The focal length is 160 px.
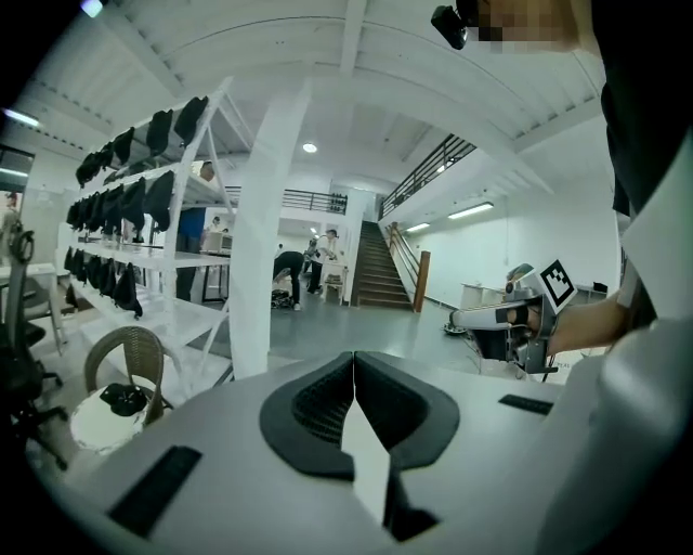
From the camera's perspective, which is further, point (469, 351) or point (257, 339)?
point (469, 351)

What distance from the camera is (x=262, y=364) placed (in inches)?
41.74

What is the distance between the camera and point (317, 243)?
357.1 cm

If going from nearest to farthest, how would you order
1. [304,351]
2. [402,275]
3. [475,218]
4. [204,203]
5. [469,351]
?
[204,203]
[304,351]
[469,351]
[475,218]
[402,275]

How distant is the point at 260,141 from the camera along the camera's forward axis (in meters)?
0.836

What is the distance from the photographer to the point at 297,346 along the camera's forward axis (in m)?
1.364

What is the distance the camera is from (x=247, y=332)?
0.973 metres

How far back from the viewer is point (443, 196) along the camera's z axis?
2.802 m

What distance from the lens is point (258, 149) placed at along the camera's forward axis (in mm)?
841

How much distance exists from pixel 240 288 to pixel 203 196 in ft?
2.182

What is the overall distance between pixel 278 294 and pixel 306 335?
3.294ft

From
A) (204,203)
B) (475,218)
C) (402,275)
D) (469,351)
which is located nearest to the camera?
(204,203)

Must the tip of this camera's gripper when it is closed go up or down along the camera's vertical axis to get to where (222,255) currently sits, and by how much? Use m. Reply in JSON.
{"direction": "up", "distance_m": 0.300}

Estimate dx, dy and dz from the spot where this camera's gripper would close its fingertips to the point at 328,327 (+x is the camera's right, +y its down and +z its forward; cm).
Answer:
(-22.4, 58.3, 179.0)

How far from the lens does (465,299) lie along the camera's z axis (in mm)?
2758

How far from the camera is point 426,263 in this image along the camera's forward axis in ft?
10.312

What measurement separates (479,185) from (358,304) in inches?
118.38

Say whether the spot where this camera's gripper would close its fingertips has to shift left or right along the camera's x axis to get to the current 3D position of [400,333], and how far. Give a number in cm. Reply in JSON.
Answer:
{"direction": "right", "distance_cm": 69.1}

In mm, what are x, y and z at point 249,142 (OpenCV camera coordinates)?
(-678, -928, 850)

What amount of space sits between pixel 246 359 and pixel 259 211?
3.326ft

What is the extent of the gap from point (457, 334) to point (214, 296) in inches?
141.64

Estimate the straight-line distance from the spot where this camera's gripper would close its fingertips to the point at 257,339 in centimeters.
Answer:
115.9

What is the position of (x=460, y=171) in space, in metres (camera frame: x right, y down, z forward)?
(1.881, -1.706, 2.096)

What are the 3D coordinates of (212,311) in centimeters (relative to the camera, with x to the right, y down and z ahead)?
(-98.6, 27.0, 99.0)

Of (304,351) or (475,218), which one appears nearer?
(304,351)

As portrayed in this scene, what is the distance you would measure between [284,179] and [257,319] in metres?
1.015

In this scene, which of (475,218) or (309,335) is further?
(475,218)
